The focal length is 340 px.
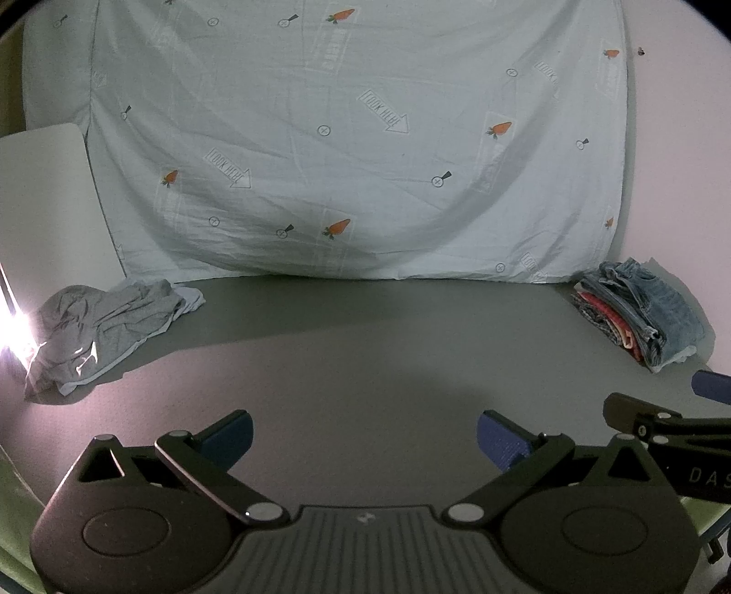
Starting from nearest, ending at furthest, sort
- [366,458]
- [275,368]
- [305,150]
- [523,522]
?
[523,522] < [366,458] < [275,368] < [305,150]

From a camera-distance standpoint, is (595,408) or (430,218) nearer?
(595,408)

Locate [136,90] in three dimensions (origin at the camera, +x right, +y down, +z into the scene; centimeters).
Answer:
(-60.6, -63.6, 58.5)

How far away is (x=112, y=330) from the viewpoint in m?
0.62

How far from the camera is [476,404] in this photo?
50.0 cm

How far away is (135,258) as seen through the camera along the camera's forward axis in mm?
850

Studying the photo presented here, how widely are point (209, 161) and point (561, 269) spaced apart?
1045 mm

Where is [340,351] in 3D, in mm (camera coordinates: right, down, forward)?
(-40, 44, 624)

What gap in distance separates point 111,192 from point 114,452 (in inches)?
40.06

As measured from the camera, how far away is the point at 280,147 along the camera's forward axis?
71.1cm

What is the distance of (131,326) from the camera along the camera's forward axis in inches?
25.58

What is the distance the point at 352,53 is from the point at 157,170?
1.898 feet

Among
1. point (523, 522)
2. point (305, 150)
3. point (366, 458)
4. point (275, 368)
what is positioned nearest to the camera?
point (523, 522)

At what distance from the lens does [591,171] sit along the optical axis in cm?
74.8

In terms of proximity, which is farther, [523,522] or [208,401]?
[208,401]

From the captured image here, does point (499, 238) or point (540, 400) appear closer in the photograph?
point (540, 400)

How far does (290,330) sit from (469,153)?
594 mm

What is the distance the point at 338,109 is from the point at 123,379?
0.76 metres

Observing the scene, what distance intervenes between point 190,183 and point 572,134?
1042mm

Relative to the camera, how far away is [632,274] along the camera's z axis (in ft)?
2.13

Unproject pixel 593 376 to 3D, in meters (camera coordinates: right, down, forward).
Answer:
(0.446, 0.095, 0.540)

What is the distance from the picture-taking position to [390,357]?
0.61 meters

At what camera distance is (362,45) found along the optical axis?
593 mm
